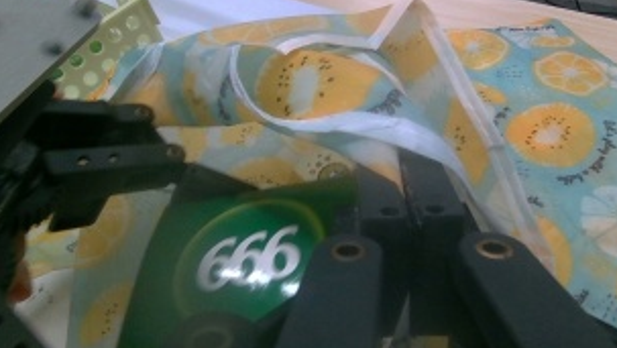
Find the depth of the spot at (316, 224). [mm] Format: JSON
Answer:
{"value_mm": 142}
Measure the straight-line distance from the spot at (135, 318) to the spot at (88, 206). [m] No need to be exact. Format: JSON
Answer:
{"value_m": 0.05}
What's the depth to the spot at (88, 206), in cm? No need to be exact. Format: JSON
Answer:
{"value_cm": 16}
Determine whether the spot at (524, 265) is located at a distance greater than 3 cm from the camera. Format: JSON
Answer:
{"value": true}
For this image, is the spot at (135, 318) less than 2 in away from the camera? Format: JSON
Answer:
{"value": false}
